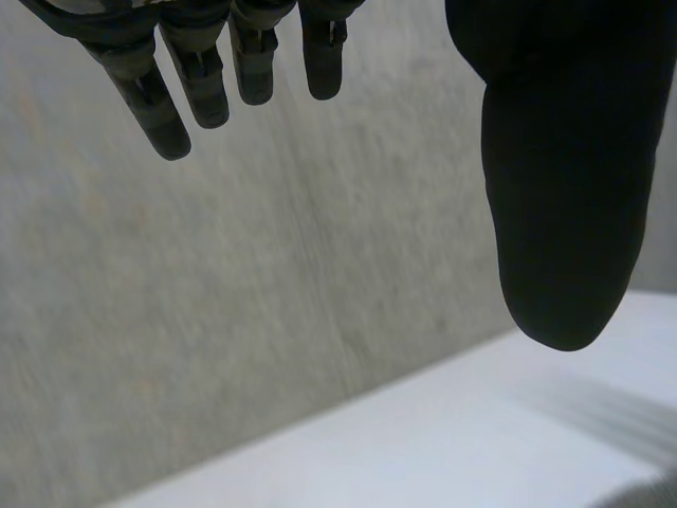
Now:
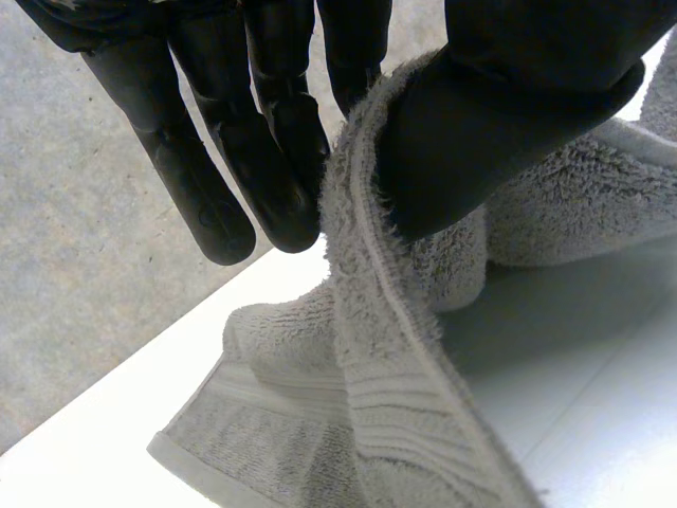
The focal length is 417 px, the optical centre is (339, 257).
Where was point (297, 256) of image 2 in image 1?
[350, 433]
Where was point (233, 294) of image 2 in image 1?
[282, 450]
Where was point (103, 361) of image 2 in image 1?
[147, 475]
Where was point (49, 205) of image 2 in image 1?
[163, 328]
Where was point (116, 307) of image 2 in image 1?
[179, 428]
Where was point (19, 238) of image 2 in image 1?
[131, 348]
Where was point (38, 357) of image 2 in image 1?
[99, 455]
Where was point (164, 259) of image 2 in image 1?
[233, 396]
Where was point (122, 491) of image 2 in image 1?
out of view
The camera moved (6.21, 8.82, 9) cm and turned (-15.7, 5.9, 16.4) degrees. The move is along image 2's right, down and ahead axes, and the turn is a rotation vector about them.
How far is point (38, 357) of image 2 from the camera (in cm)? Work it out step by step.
In image 1: (99, 455)
Lens distortion: small
With the camera's turn undone = (99, 455) rotated by (15.7, -5.9, -16.4) degrees = (117, 397)
Disparity in x = 117 − 38 = 79 px
Pixels from centre = 117 − 339 = -222 px
Depth = (focal length × move right − pixels from centre × move ahead) / disparity = (417 × 6.21 − (-222) × 9) / 79 = (2589.57 − (-1998)) / 79 = 4587.57 / 79 = 58.1 cm
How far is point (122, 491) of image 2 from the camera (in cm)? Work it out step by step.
In image 1: out of view, so can't triangulate
Estimated depth ≈ 39.5 cm
